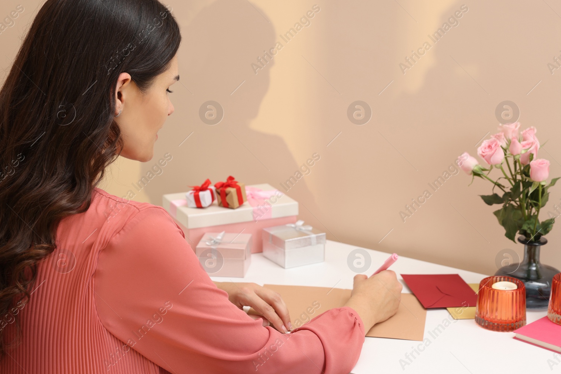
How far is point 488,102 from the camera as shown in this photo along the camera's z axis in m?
1.24

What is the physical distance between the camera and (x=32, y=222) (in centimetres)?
68

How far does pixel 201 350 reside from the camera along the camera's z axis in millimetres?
691

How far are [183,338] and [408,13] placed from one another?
3.56 feet

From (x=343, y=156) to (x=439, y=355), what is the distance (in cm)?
81

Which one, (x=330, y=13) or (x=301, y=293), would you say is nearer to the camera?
(x=301, y=293)

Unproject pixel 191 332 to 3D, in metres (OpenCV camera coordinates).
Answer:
(-0.13, 0.21, 0.69)

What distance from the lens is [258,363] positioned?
719 mm

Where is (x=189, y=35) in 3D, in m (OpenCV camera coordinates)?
(-0.36, -0.59, 1.88)

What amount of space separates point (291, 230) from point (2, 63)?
1479mm

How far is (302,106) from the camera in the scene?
5.42 feet

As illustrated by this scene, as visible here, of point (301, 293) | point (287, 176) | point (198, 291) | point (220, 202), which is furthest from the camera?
point (287, 176)

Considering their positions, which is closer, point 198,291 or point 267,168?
point 198,291

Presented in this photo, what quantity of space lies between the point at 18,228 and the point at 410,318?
2.55 ft

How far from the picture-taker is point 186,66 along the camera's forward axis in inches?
75.2

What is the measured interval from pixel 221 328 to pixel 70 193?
291 millimetres

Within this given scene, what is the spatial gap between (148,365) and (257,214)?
0.75 metres

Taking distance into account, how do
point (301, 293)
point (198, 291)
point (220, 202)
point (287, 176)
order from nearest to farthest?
point (198, 291), point (301, 293), point (220, 202), point (287, 176)

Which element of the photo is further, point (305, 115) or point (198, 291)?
point (305, 115)

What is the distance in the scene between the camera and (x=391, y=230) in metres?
1.52

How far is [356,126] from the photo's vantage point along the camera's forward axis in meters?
1.52

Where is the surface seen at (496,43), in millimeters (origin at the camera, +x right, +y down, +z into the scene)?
(545, -362, 1204)

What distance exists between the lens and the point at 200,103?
191 centimetres
